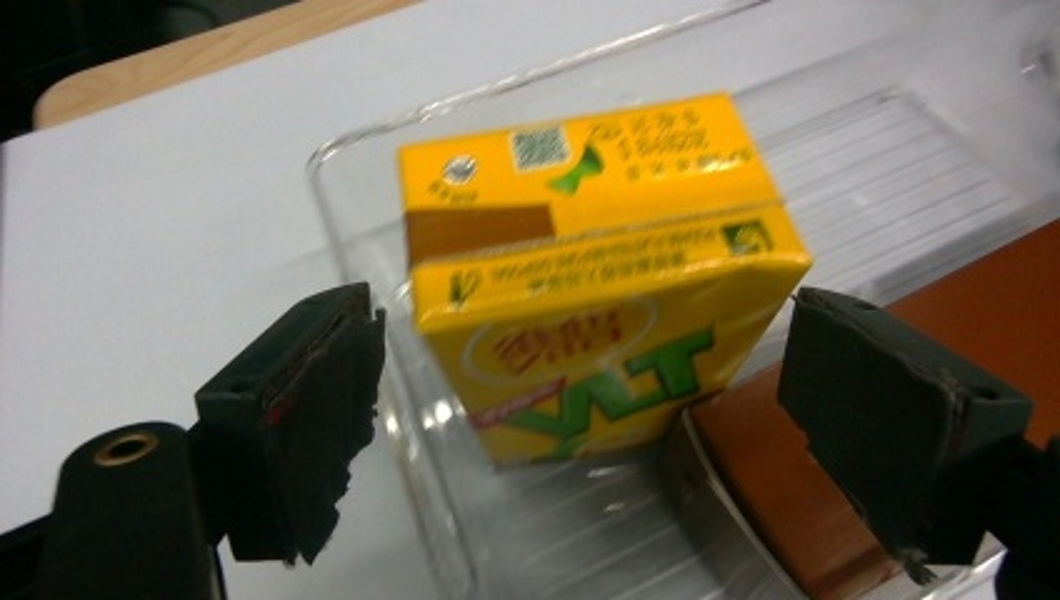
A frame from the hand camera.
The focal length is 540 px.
Out of the brown biscuit box and the yellow VLT carton, closest to the camera is the yellow VLT carton.
The real width of the yellow VLT carton is roughly 2.4 in.
